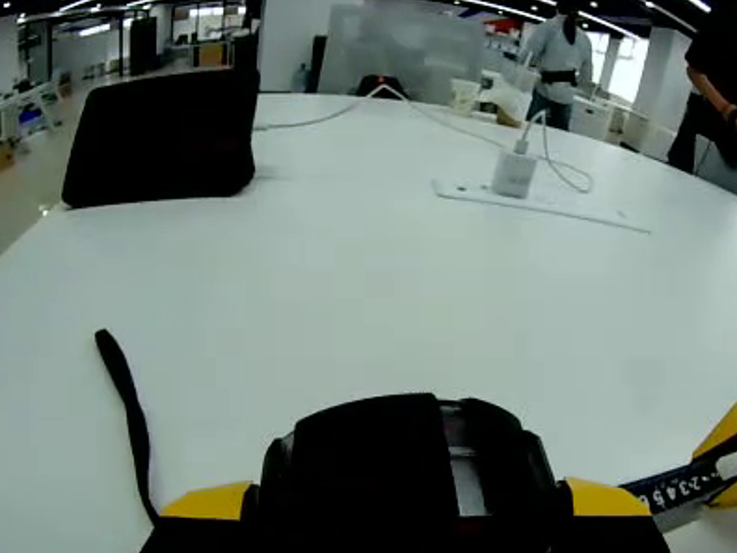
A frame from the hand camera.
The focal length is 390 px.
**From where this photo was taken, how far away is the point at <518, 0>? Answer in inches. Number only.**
191.3

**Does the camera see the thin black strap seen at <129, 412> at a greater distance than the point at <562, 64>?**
No.

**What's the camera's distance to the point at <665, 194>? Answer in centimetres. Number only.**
64.6

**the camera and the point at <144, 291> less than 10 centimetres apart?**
No.

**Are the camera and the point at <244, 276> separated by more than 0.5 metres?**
No.

